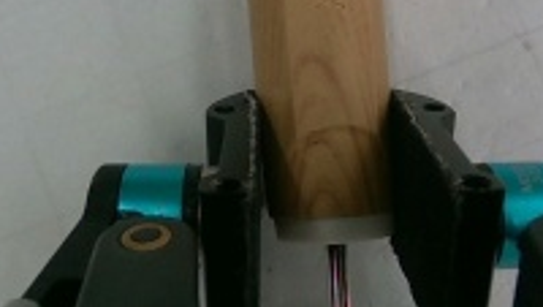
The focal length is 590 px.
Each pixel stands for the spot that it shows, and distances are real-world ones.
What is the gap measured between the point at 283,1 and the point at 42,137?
0.055 metres

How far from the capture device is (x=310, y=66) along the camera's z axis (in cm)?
8.2

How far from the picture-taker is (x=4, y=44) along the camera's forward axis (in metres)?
0.109

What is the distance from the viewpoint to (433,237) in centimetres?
7.1

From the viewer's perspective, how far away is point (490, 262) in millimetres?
66

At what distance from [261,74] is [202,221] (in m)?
0.029

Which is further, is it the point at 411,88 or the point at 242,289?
the point at 411,88

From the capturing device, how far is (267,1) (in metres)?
0.085

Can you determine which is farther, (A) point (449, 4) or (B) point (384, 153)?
(A) point (449, 4)

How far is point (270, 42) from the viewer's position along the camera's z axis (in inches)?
3.33

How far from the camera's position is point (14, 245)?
109 mm

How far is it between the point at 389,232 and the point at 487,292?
0.019 m

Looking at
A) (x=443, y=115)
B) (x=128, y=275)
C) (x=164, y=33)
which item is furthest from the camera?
(x=164, y=33)

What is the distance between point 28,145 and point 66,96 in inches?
0.45

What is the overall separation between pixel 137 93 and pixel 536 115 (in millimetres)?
74

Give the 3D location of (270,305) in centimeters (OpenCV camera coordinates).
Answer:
(0.0, 2.7, 10.9)

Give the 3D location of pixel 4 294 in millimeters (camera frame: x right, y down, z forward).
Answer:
(-49, 26, 109)

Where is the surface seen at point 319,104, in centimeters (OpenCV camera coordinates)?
(0.6, -0.7, 8.1)

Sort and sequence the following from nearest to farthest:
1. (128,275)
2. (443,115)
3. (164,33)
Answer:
(128,275), (443,115), (164,33)

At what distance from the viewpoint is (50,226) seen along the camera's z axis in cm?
10.9

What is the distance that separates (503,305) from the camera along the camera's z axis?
9.9cm
